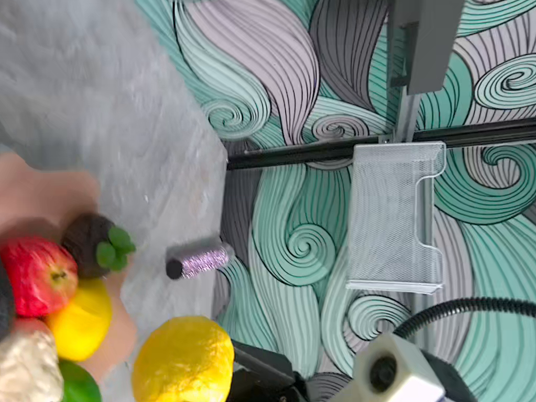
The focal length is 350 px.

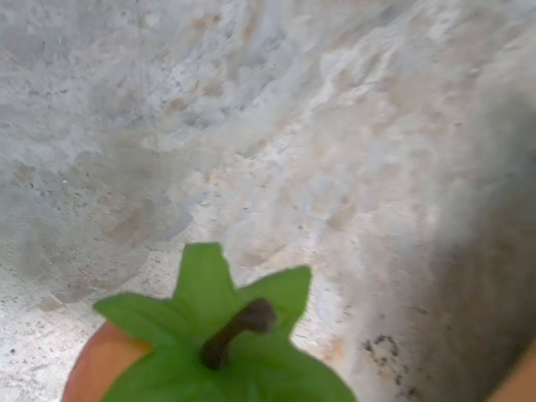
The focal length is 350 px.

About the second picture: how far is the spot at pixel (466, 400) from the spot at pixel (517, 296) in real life About 5.9 centimetres, straight-line.
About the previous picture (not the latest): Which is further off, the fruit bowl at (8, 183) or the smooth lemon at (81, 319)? The smooth lemon is further.
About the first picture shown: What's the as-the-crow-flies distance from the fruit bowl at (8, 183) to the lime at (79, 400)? Straight line: 18.1 centimetres.
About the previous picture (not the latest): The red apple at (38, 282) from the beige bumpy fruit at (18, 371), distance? Around 6.4 centimetres.
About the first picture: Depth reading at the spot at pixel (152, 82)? Somewhere near 56.6 centimetres.
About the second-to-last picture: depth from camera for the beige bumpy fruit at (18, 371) Depth: 21.5 centimetres.
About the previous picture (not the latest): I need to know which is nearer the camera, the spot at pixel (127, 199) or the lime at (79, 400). Closer: the lime at (79, 400)
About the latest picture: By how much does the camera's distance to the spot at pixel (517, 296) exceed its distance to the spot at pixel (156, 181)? Looks like 8.3 centimetres.
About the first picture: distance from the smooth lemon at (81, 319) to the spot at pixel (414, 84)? 47.0 centimetres
